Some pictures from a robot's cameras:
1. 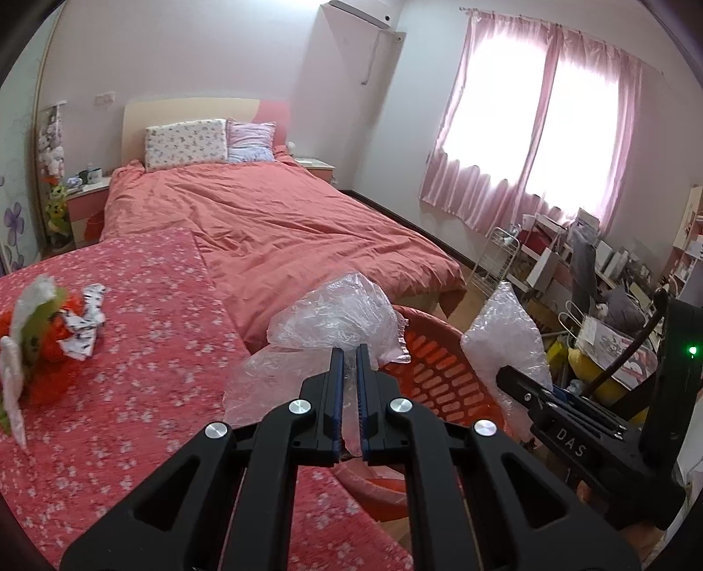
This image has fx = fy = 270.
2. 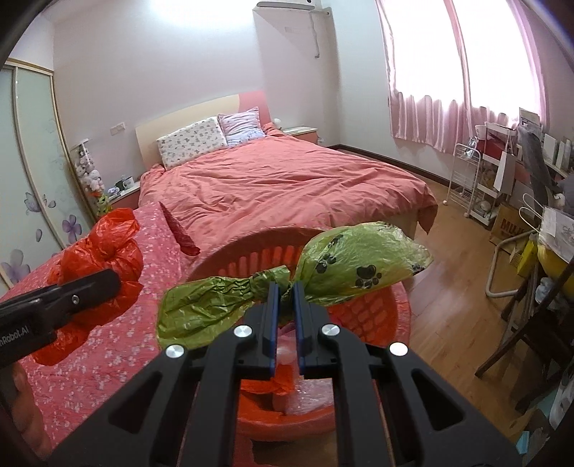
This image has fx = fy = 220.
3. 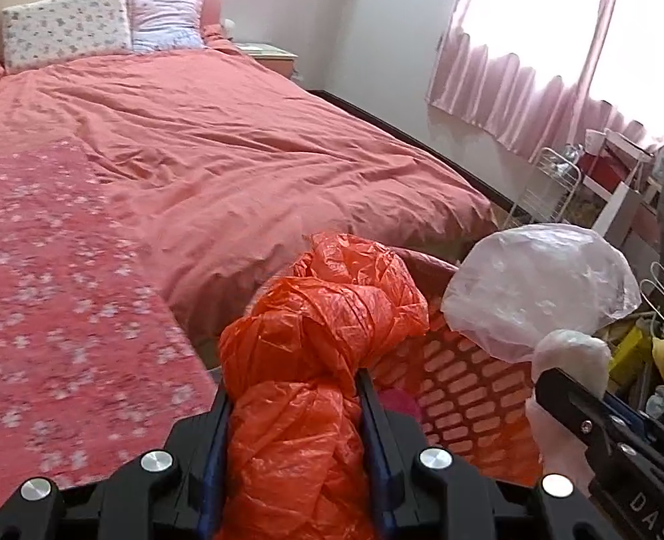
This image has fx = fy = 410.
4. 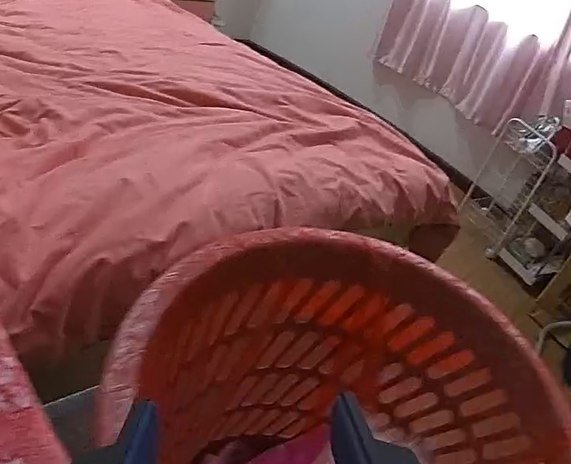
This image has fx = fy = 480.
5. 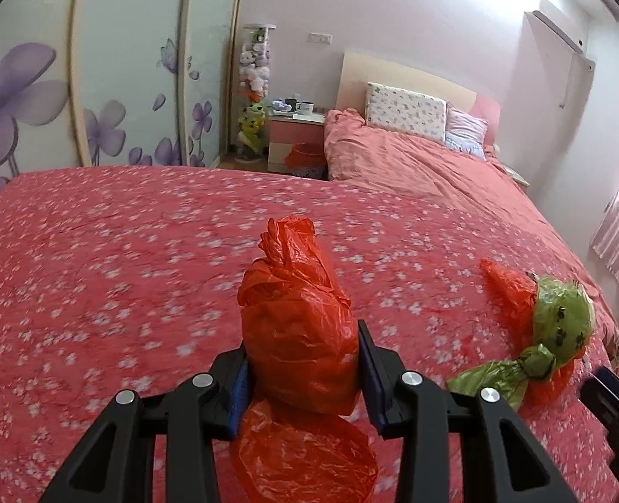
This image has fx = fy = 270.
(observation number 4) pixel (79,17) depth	1.41 meters.
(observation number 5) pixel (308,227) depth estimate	0.13 meters.
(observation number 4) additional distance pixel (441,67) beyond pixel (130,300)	1.70 meters.
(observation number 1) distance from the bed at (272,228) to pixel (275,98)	1.82 meters.
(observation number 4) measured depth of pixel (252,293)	0.30 meters.
